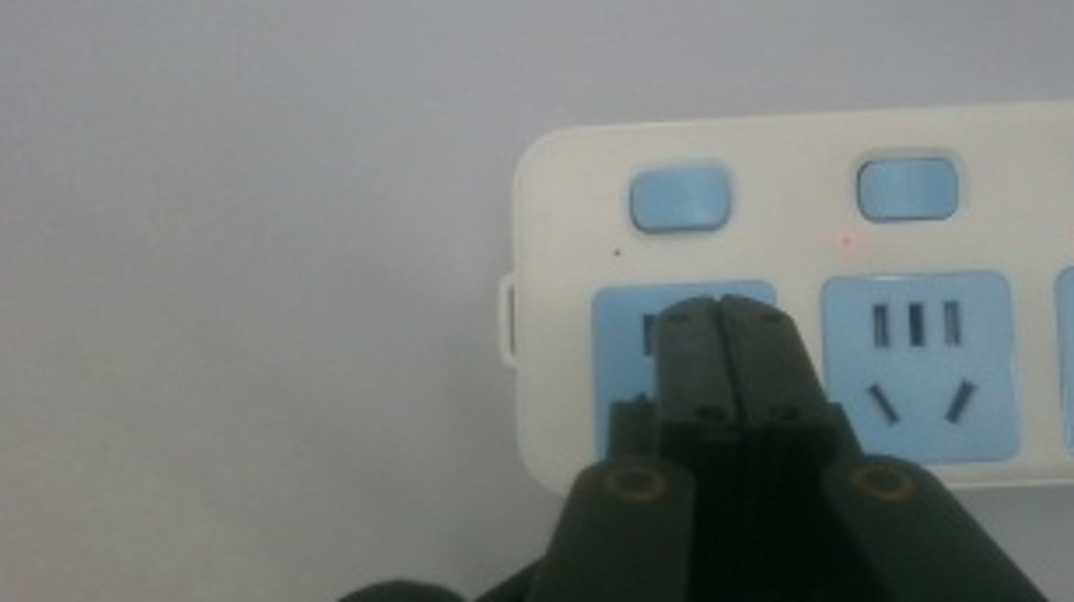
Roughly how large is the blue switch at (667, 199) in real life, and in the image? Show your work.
Actual size ≈ 1.8 cm
Opposite edges: (630, 202), (728, 196)
Apparent size = sqrt((728 - 630)^2 + (202 - 196)^2) = 98 px
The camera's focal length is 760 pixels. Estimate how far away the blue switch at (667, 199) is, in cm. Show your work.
Depth = focal length * actual size / apparent size = 760 * 1.8 / 98 = 14.0 cm
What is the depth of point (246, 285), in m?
0.179
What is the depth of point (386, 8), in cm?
18.1
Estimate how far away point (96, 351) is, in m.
0.180
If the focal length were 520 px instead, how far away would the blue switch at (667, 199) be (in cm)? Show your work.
Depth = focal length * actual size / apparent size = 520 * 1.8 / 98 = 9.6 cm
